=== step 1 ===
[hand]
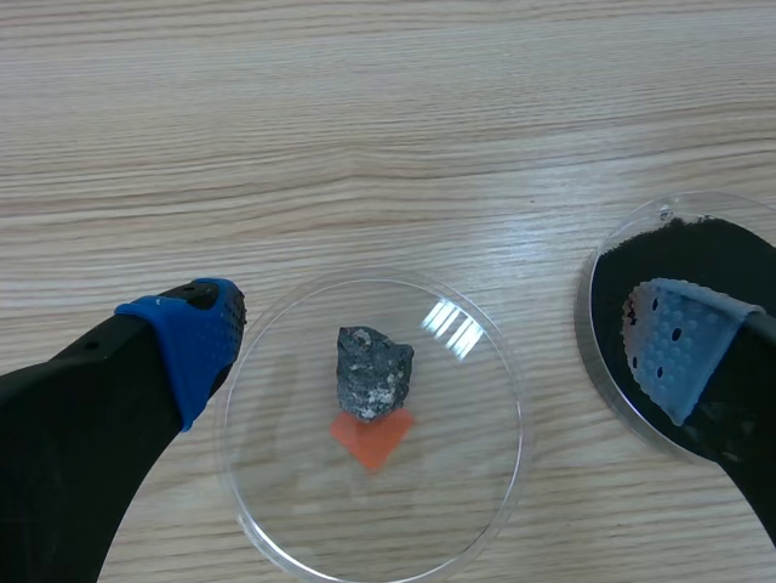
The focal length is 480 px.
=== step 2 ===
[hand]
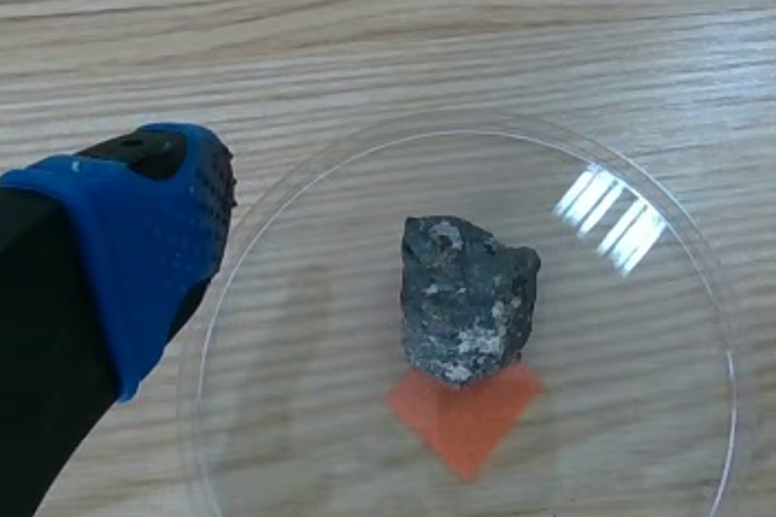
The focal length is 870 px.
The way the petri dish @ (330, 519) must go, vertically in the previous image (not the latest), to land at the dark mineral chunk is up.
